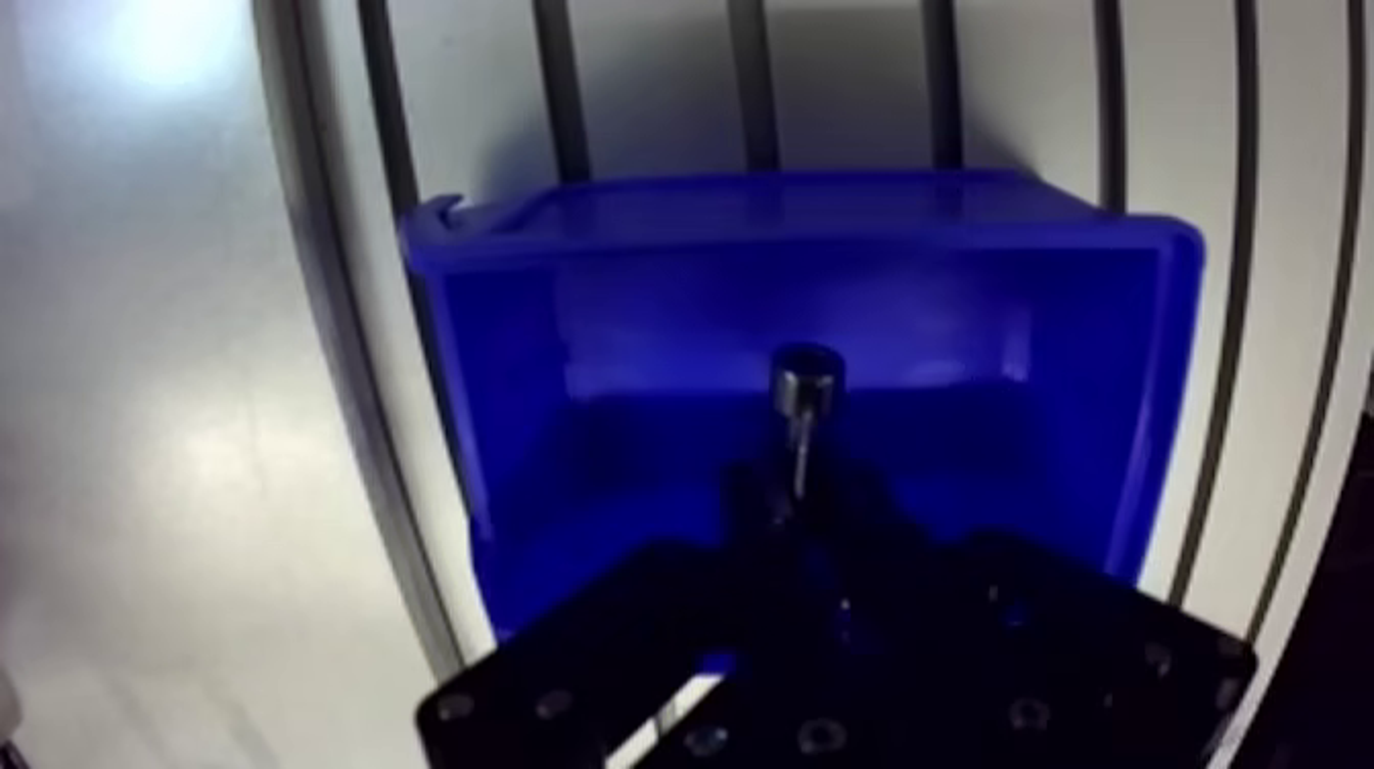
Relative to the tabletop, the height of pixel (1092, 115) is 0.00 m.
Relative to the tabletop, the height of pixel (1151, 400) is 0.07 m.
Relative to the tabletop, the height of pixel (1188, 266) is 0.07 m.
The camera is 0.20 m above the tabletop.
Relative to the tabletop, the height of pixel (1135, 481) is 0.07 m.
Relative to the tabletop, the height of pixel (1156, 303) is 0.07 m.
